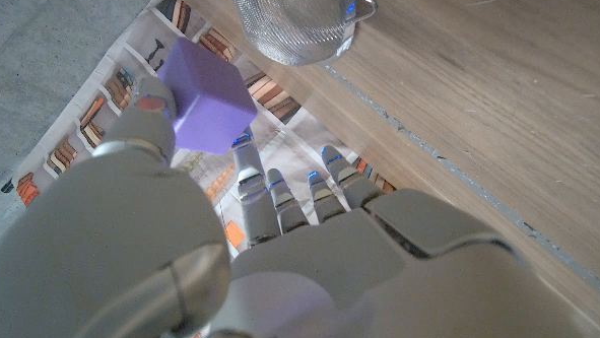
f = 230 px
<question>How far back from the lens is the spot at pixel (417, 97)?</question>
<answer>Close to 23.6 centimeters.</answer>
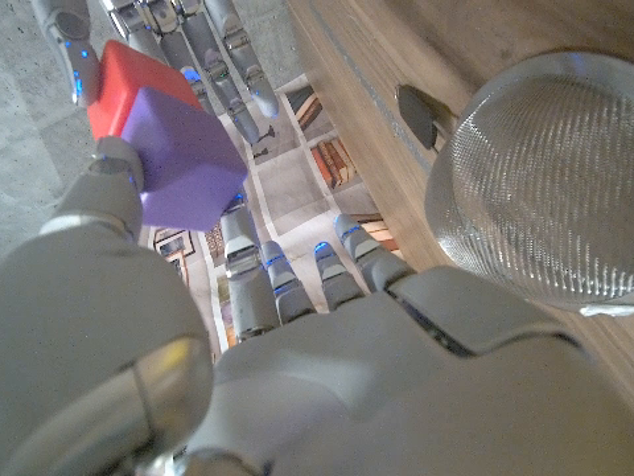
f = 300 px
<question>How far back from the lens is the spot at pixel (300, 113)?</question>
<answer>Close to 82.1 centimeters.</answer>
